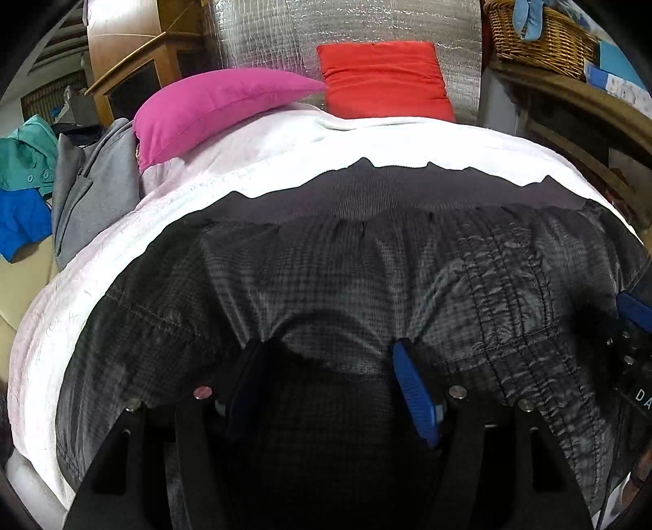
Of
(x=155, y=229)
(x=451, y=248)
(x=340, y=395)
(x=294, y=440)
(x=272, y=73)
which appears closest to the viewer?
(x=294, y=440)

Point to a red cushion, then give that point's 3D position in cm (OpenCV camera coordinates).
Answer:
[383, 81], at (16.7, -57.0, 54.4)

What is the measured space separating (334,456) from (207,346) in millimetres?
83

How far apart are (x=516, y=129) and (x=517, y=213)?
1035 millimetres

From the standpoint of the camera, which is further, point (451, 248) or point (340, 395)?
point (451, 248)

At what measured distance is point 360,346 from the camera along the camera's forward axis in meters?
0.116

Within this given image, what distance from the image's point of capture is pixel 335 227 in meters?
0.163

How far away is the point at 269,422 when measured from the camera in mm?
91

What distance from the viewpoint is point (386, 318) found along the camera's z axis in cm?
12.0

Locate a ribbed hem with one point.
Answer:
(387, 191)

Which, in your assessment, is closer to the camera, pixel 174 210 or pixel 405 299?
pixel 405 299

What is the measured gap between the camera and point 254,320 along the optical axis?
12.9 cm

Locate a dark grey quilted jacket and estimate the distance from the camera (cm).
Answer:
(347, 270), 13.4 cm

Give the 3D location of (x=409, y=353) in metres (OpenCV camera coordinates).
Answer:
(0.034, 0.031, 0.096)

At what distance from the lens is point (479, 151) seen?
1.127 feet

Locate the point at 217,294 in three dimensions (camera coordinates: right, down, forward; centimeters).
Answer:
(-6.3, 0.9, 13.6)

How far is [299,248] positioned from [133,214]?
421 millimetres

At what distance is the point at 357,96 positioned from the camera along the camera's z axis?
56.3cm

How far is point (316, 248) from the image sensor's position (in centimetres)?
14.8

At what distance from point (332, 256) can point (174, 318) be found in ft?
0.318

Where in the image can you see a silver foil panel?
(347, 25)

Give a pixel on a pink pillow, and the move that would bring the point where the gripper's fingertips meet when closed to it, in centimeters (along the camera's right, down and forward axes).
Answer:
[211,106], offset (-19.7, -33.3, 19.3)

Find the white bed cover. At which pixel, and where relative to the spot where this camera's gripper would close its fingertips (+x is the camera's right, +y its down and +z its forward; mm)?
(284, 150), offset (-77, -276, 292)
